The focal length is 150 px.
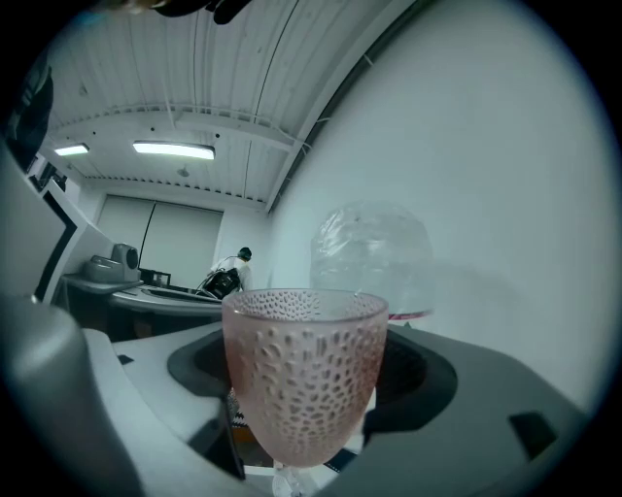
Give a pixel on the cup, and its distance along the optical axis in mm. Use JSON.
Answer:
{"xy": [303, 374], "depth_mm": 68}

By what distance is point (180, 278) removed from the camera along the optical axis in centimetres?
234.3

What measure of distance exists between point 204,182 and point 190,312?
3417mm

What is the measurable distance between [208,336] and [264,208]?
3424 mm

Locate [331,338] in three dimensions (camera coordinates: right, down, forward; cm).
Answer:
(1.1, 4.5, 6.9)

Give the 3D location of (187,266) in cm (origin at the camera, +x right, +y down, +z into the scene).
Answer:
(-250.6, 31.3, 244.3)

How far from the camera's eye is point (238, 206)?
2962 millimetres

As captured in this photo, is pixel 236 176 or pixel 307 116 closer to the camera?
pixel 307 116

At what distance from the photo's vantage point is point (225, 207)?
2851 mm

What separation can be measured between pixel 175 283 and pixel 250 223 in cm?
201.1

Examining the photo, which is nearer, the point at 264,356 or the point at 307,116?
the point at 264,356

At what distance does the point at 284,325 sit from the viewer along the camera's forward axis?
6.7cm

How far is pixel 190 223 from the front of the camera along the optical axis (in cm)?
262.9

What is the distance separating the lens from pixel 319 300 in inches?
5.14

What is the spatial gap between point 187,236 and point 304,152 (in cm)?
286.0

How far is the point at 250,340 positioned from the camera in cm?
7.0

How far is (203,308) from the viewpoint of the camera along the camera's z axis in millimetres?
89

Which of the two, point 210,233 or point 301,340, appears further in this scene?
point 210,233
